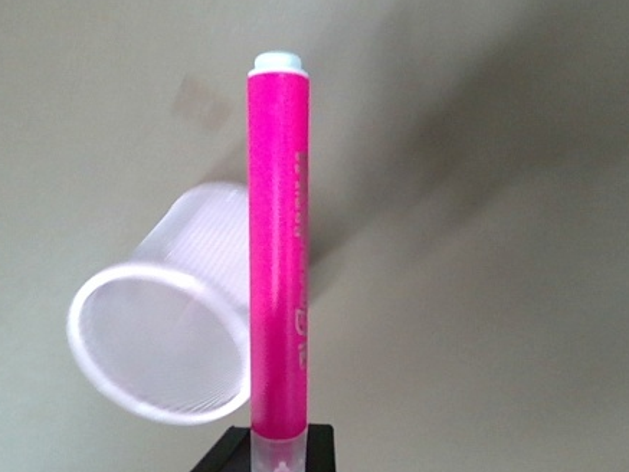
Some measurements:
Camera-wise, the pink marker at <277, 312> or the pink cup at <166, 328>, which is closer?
pink marker
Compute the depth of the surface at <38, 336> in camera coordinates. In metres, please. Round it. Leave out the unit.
0.39
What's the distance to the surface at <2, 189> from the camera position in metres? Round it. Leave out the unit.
0.33
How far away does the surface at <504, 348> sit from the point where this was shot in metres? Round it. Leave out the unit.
0.32
